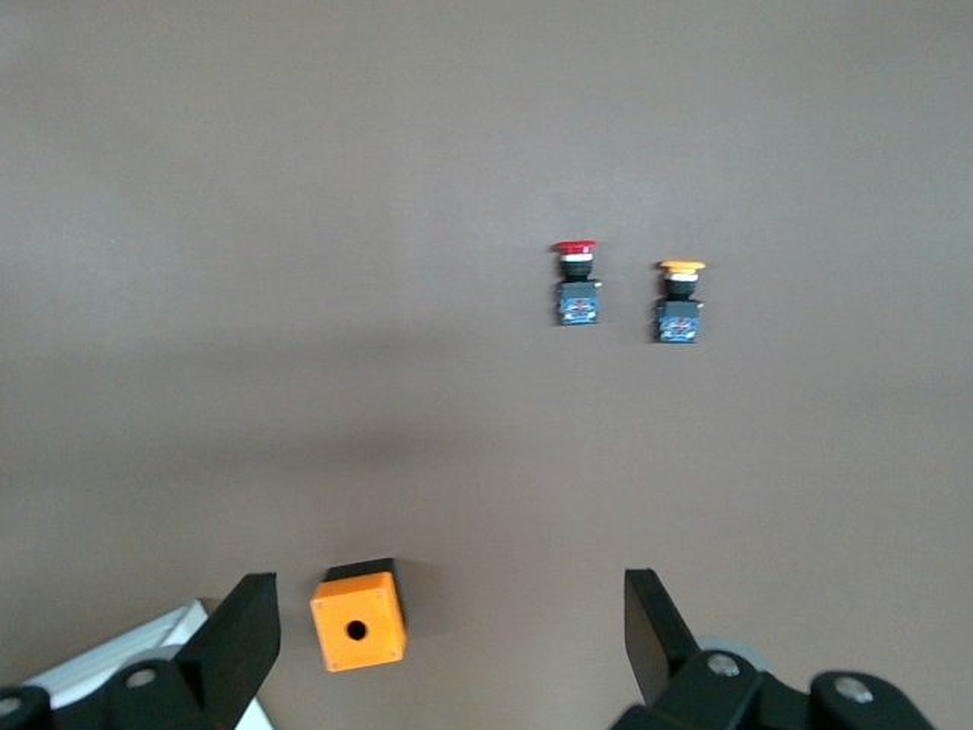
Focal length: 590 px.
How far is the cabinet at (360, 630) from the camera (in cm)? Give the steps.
Real size: about 9.7 cm
Endpoints: (348, 566), (367, 667)
Size in pixels = sqrt((367 - 348)^2 + (667 - 566)^2) = 103 px
Distance from the camera = focal length * real size / size in pixels = 590 * 9.7 / 103 = 55.6 cm
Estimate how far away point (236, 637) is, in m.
0.125
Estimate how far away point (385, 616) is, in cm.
55.7
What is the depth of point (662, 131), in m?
0.553
